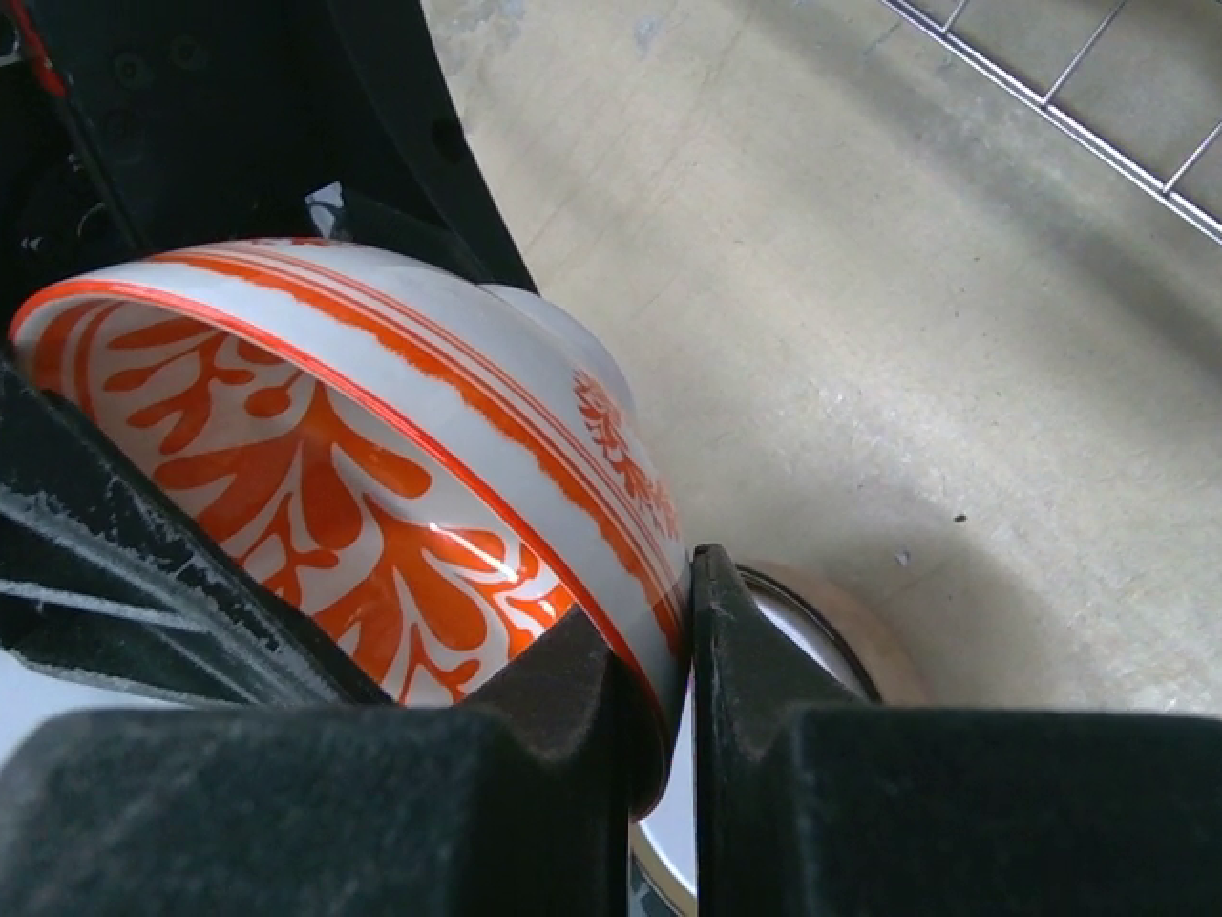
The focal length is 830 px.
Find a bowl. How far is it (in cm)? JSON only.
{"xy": [392, 467], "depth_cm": 14.5}
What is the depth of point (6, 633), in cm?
14.2
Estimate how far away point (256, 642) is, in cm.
11.8
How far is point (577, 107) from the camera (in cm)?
40.0
